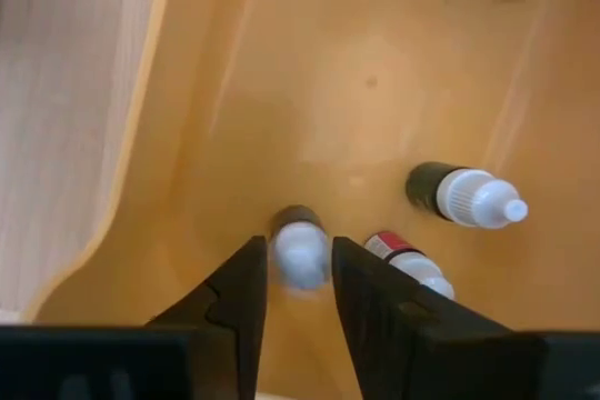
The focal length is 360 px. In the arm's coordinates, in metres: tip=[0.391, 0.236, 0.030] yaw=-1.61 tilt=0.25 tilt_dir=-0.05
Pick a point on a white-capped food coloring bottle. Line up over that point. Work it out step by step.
White-capped food coloring bottle: at (296, 247)
Spot straight below the gripper: (298, 261)
Gap right in the picture ~ -0.002 m
Gap up in the picture ~ 0.006 m
Picture right, in the arm's axes = (cos(yaw), sin(yaw)) = (cos(-1.61), sin(-1.61)) = (-0.039, -0.999)
Picture up, in the arm's axes = (-sin(yaw), cos(yaw)) = (0.999, -0.039)
Move = gap right * picture right + gap up * picture up = -0.002 * (-0.039, -0.999) + 0.006 * (0.999, -0.039) = (0.006, 0.002) m
New position = tip + move = (0.391, 0.236) + (0.006, 0.002) = (0.397, 0.238) m
Length of the move = sqrt(0.006**2 + 0.002**2) = 0.006 m
Lined up to begin with (within 0.02 m)? 0.006 < 0.02, so yes
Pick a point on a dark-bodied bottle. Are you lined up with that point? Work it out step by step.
Dark-bodied bottle: at (462, 197)
Spot straight below the gripper: (298, 261)
Gap right in the picture ~ 0.047 m
Gap up in the picture ~ 0.020 m
Picture right, in the arm's axes = (cos(yaw), sin(yaw)) = (cos(-1.61), sin(-1.61)) = (-0.039, -0.999)
Picture up, in the arm's axes = (-sin(yaw), cos(yaw)) = (0.999, -0.039)
Move = gap right * picture right + gap up * picture up = 0.047 * (-0.039, -0.999) + 0.020 * (0.999, -0.039) = (0.018, -0.048) m
New position = tip + move = (0.391, 0.236) + (0.018, -0.048) = (0.409, 0.188) m
Length of the move = sqrt(0.018**2 + (-0.048)**2) = 0.051 m
Lined up (within 0.02 m)? 0.051 >= 0.02, so no
